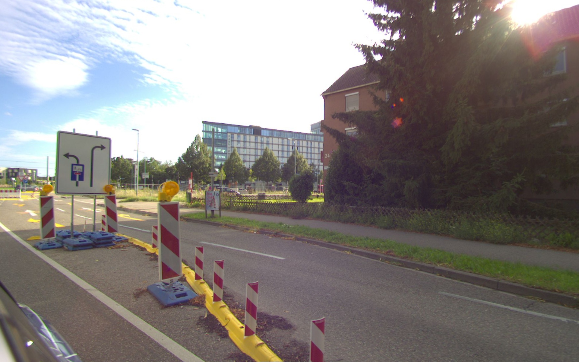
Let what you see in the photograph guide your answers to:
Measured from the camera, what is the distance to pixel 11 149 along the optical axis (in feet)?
23.6

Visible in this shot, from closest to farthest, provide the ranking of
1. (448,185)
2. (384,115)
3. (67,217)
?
(448,185) < (384,115) < (67,217)

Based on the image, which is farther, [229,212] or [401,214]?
[229,212]

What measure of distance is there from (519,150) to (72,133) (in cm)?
1459

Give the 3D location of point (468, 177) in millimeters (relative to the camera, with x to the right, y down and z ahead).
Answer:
(7558, -94, 12403)

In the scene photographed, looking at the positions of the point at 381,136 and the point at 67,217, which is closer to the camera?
the point at 381,136

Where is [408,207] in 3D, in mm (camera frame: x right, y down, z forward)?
(4798, 1026, 11722)

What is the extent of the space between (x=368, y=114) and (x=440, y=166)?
13.6 feet

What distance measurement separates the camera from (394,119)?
13.2 meters

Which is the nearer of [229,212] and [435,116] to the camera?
[435,116]

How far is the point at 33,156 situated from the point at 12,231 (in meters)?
5.04

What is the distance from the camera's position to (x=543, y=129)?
10393 millimetres

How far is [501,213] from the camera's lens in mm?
8353

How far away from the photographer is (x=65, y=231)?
10.3 m

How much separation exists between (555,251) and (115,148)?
11462 millimetres

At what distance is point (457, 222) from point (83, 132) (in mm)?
10827

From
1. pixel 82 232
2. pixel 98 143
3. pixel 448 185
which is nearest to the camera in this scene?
pixel 98 143

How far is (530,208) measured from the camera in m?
10.5

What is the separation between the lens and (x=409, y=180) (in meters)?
9.68

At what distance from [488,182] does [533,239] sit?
3733 millimetres

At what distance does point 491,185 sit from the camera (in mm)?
11160

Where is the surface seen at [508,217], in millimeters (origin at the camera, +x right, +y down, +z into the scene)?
(5924, 961, 7982)

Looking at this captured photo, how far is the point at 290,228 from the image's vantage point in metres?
10.1
